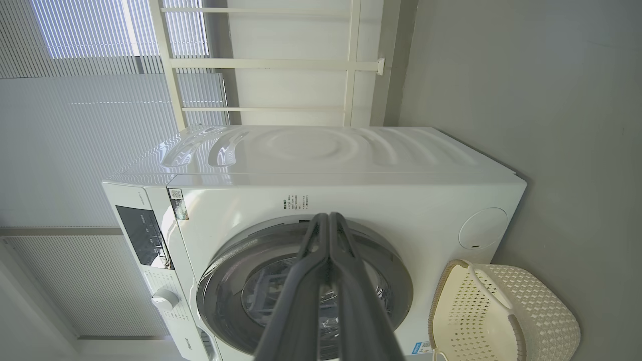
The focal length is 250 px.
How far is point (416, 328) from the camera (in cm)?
64.6
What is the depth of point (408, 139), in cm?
62.7
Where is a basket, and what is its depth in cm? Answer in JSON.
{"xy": [518, 312], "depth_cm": 35.9}
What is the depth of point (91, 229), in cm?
156.4
